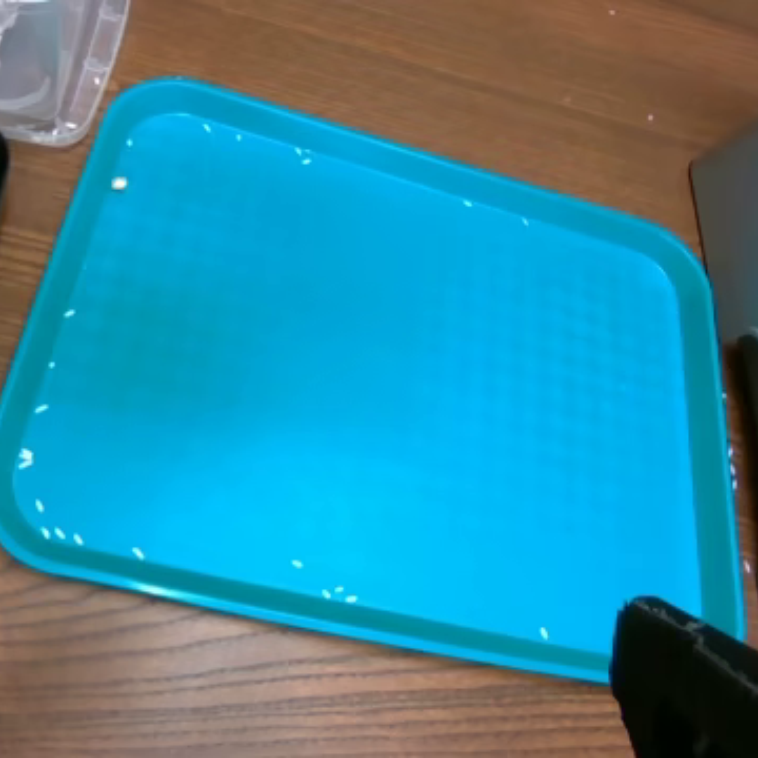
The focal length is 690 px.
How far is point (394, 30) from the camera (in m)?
0.506
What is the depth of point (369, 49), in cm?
49.3
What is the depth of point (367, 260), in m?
0.421
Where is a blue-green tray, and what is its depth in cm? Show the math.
Position in the image: (356, 430)
Opposite edges: (34, 309), (724, 457)
Span in pixels = √((724 - 34)² + (457 - 309)²) = 706 px
Physical span ≈ 41.0 cm
Depth = focal length · physical span / span in pixels = 690 · 41.0 / 706 = 40.1 cm
